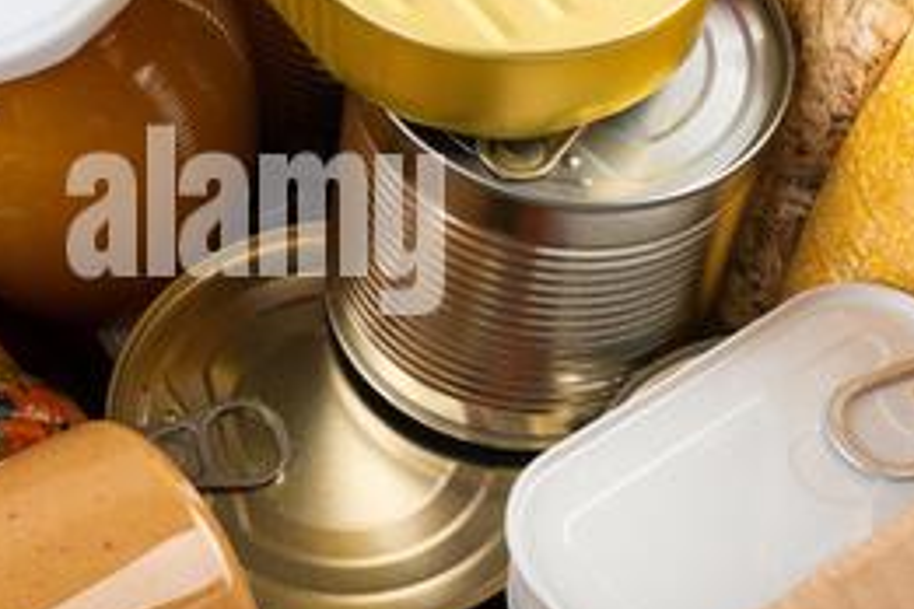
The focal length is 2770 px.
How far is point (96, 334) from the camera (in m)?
0.636
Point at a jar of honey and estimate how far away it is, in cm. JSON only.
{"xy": [40, 64], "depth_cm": 55.3}
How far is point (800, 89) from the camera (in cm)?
55.5
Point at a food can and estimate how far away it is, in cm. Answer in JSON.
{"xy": [565, 239], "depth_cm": 52.7}
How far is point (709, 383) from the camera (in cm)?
54.1
